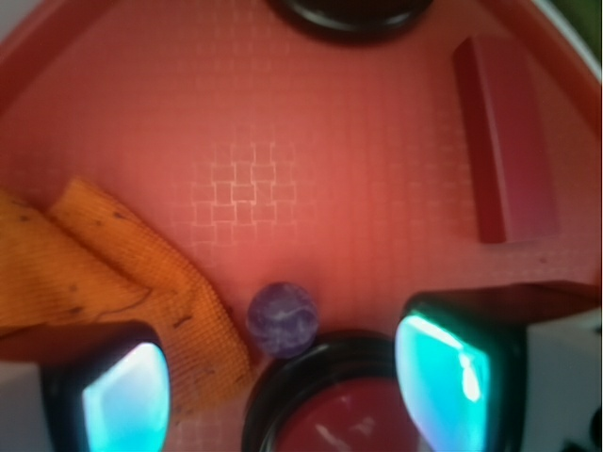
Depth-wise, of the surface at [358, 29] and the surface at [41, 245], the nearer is the surface at [41, 245].
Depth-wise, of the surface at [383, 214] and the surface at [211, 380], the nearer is the surface at [211, 380].
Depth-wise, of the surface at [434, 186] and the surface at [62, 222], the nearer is the surface at [62, 222].
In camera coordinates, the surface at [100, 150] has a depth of 127 mm.
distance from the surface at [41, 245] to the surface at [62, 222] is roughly 15 mm
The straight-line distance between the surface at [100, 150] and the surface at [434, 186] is 145 mm.
